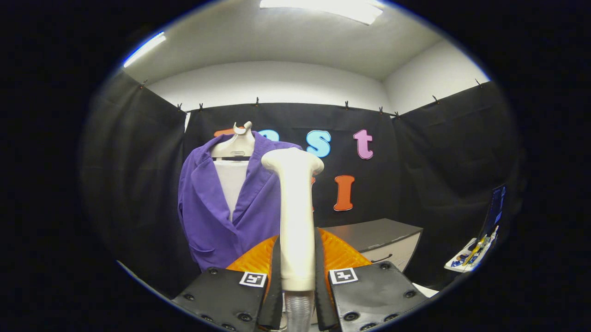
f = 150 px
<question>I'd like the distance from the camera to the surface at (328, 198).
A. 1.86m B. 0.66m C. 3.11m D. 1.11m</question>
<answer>D</answer>
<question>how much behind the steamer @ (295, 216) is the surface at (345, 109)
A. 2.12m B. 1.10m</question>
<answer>B</answer>
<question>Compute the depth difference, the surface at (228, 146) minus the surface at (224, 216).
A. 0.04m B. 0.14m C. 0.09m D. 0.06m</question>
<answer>C</answer>
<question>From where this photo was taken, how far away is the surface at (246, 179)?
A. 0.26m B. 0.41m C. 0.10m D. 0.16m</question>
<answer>B</answer>
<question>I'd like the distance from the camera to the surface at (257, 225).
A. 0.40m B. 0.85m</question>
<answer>A</answer>
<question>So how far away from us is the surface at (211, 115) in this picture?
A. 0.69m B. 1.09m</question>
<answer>B</answer>
